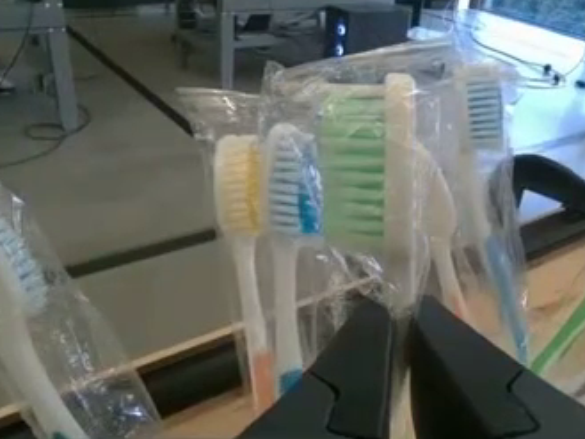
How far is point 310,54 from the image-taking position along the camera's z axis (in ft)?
12.341

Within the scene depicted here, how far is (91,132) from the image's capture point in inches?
110.81

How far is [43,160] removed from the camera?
99.97 inches

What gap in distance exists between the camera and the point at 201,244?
2.002 meters

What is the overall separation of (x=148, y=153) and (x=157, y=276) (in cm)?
96.3

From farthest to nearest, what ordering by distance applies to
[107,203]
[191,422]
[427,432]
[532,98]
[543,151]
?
[532,98] > [543,151] > [107,203] > [191,422] > [427,432]

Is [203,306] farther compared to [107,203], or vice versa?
[107,203]

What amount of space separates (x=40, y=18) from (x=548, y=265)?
2725 millimetres

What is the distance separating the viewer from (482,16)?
490.1 centimetres

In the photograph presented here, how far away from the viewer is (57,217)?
213.2cm

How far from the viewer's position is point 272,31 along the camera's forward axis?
12.689 ft

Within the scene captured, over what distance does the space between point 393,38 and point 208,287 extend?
92.57 inches

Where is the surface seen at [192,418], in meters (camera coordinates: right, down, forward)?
(-0.047, 0.095, 0.279)

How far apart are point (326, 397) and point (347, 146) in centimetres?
4.6

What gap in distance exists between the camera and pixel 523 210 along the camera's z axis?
1.574 ft

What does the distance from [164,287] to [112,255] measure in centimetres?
26.3

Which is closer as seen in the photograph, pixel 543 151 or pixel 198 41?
pixel 543 151

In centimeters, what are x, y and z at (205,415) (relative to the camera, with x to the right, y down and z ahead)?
(-4.1, 9.4, 28.1)

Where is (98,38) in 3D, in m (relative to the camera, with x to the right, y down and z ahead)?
(-1.379, -1.301, 4.270)

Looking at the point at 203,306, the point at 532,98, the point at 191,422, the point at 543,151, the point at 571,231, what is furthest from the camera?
the point at 532,98

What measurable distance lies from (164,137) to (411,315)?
111.01 inches

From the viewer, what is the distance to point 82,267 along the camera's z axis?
187.0cm

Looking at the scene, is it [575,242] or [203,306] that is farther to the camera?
[203,306]
